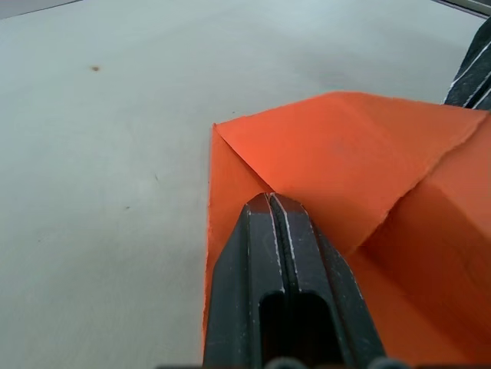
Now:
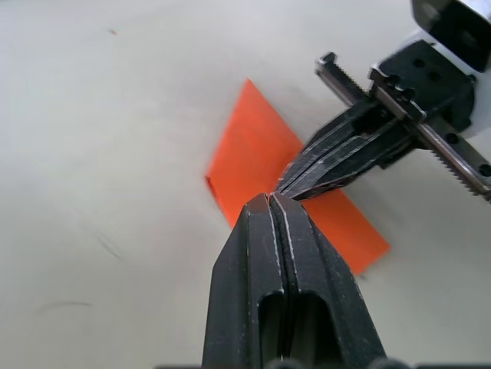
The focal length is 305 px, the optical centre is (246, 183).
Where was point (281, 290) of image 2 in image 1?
on the gripper
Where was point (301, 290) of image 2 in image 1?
on the gripper
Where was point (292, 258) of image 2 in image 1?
on the gripper
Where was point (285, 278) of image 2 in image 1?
on the gripper
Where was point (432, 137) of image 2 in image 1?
out of view
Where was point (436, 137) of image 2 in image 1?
out of view
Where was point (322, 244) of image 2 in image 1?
on the gripper
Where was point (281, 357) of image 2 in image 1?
on the gripper
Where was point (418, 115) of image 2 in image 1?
out of view
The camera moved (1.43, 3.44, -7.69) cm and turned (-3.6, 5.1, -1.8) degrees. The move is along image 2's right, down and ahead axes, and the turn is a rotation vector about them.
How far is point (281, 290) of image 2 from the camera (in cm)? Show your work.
In image 1: it moves with the camera, so can't triangulate
Depth ≈ 5.8 cm
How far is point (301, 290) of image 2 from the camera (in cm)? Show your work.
In image 1: it moves with the camera, so can't triangulate
Depth ≈ 5.8 cm
